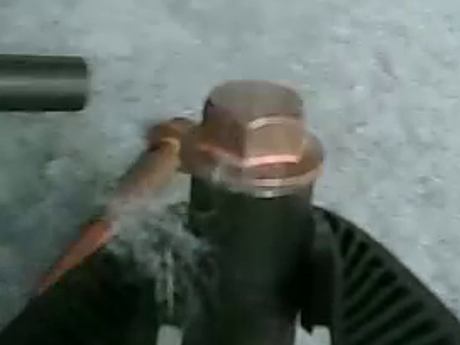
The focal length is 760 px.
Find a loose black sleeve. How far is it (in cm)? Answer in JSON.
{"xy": [29, 85], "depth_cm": 22.5}
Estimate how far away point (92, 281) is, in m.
0.102
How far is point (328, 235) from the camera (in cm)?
11.7
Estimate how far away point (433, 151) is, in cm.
30.4
